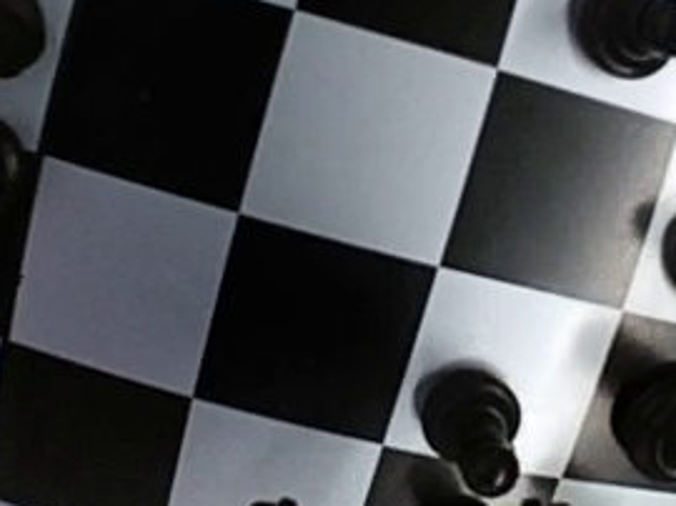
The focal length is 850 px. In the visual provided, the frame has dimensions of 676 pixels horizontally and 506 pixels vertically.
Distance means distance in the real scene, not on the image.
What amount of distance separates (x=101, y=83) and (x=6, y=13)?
0.019 meters

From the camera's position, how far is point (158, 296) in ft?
0.433

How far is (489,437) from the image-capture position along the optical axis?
0.406ft

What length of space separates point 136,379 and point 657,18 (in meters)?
0.096

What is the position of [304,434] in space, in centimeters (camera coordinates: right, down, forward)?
(-0.6, 3.0, 13.8)

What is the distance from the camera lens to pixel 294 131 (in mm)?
126

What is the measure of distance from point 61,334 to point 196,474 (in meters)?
0.032

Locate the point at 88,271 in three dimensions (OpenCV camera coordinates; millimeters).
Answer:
(-39, 4, 131)

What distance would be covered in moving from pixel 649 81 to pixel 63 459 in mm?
114

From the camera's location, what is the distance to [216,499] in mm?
141

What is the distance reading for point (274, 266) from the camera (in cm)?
13.1

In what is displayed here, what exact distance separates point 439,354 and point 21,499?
0.254ft

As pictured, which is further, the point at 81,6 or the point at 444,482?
the point at 444,482

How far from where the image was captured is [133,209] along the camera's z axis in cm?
12.8

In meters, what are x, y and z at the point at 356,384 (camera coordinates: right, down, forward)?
(0.003, 0.021, 0.136)

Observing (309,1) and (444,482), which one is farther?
(444,482)

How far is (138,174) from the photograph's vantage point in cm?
12.7

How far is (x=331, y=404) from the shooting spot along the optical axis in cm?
13.7

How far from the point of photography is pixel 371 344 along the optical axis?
13.4cm

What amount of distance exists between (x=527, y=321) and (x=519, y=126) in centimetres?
3.1
